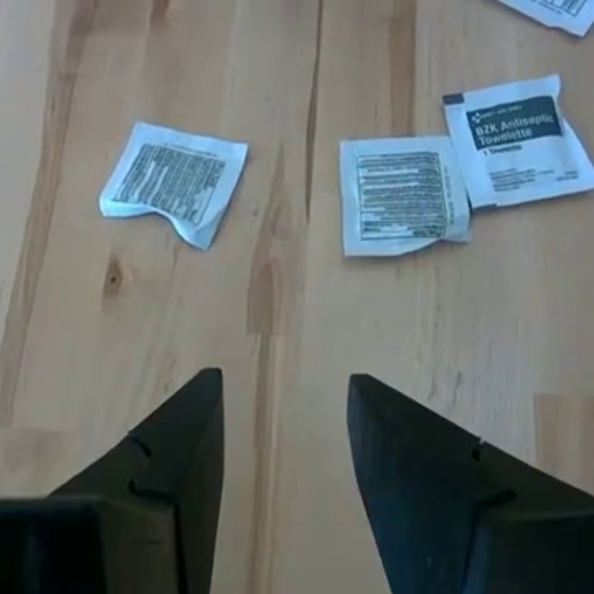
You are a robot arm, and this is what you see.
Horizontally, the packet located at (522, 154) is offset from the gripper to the right.
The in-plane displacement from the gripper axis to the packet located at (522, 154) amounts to 10.5 centimetres right and 3.8 centimetres up.
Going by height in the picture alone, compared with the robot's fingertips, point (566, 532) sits lower.
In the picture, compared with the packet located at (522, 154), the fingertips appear lower.
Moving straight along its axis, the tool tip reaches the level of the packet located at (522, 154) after 13.1 centimetres.
